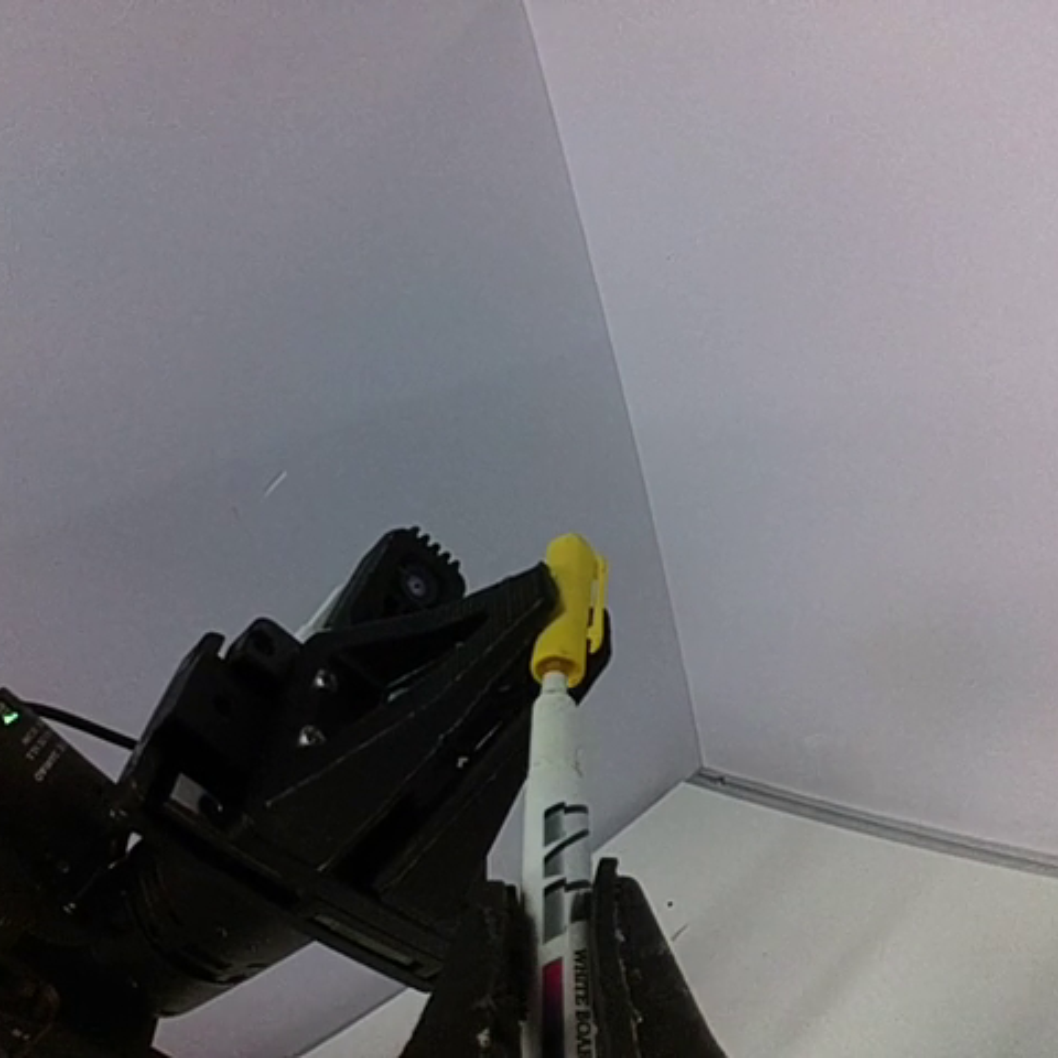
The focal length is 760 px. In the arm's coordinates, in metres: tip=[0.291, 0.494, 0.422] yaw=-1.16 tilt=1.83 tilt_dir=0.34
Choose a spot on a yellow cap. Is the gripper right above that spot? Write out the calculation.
Yellow cap: at (571, 638)
Where the gripper would land: (570, 908)
Error right in the picture ~ 0.005 m
Error up in the picture ~ 0.067 m
Picture right, in the arm's axes = (cos(yaw), sin(yaw)) = (cos(-1.16), sin(-1.16)) = (0.399, -0.917)
Picture up, in the arm's axes = (-sin(yaw), cos(yaw)) = (0.917, 0.399)
Move = error right * picture right + error up * picture up = 0.005 * (0.399, -0.917) + 0.067 * (0.917, 0.399) = (0.063, 0.022) m
Target = tip + move = (0.291, 0.494) + (0.063, 0.022) = (0.354, 0.516) m
Distance to move = sqrt(0.063**2 + 0.022**2) = 0.067 m
Lined up (within 0.02 m)? 0.067 >= 0.02, so no
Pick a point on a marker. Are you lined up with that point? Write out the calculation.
Marker: at (556, 810)
Where the gripper would land: (570, 908)
Error right in the picture ~ 0.000 m
Error up in the picture ~ 0.013 m
Picture right, in the arm's axes = (cos(yaw), sin(yaw)) = (cos(-1.16), sin(-1.16)) = (0.399, -0.917)
Picture up, in the arm's axes = (-sin(yaw), cos(yaw)) = (0.917, 0.399)
Move = error right * picture right + error up * picture up = 0.000 * (0.399, -0.917) + 0.013 * (0.917, 0.399) = (0.012, 0.005) m
Target = tip + move = (0.291, 0.494) + (0.012, 0.005) = (0.303, 0.499) m
Distance to move = sqrt(0.012**2 + 0.005**2) = 0.013 m
Lined up (within 0.02 m)? 0.013 < 0.02, so yes
